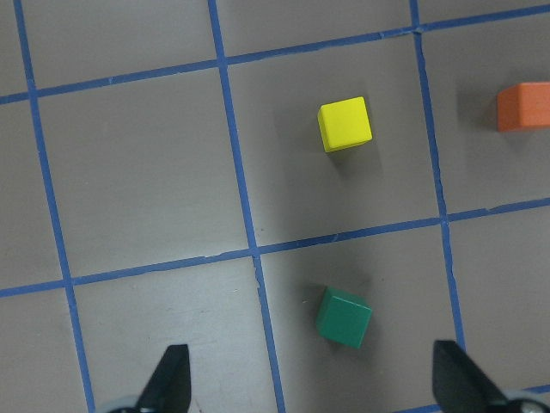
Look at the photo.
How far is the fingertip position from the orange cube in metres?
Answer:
Around 0.429 meters.
